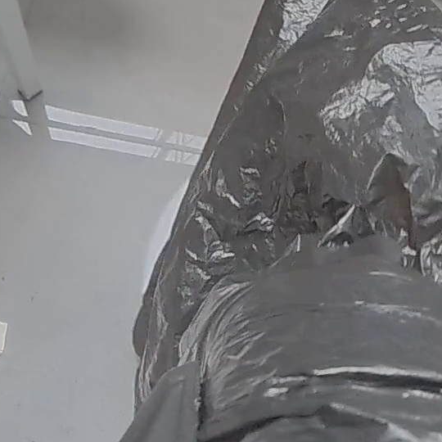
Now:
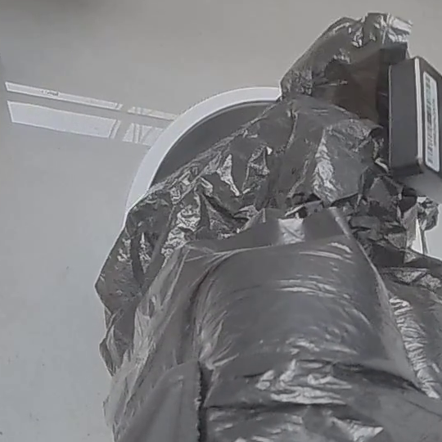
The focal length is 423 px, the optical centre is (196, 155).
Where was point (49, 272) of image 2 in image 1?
[85, 296]
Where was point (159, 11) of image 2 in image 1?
[194, 46]
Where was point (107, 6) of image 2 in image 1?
[144, 41]
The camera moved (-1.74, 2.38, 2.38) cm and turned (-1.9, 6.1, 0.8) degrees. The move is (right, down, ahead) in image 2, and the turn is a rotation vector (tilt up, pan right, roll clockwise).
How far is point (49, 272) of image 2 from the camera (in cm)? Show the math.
Same point in image 1: (85, 296)
Lens distortion: too large to triangulate
Estimated depth: about 44.6 cm
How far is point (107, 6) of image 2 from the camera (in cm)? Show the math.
Same point in image 1: (144, 41)
Lens distortion: too large to triangulate
Estimated depth: about 57.0 cm
